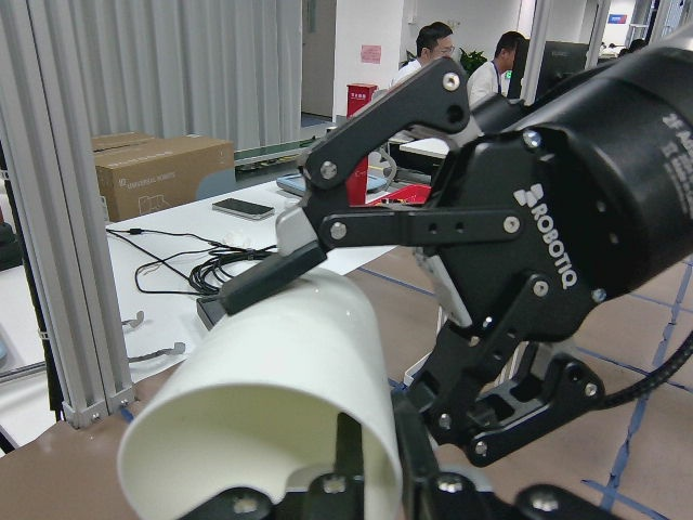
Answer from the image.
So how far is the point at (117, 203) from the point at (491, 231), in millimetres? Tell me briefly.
2844 mm or so.
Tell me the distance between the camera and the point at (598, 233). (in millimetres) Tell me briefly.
Estimated at 170 mm.
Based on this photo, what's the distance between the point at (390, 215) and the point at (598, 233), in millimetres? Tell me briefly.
approx 72 mm
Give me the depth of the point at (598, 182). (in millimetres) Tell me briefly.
Maybe 158 mm.
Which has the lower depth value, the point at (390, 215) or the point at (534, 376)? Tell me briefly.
the point at (390, 215)
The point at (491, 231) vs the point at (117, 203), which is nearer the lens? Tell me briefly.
Looks like the point at (491, 231).
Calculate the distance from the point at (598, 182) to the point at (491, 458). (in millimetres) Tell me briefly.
Roughly 104 mm in a straight line.
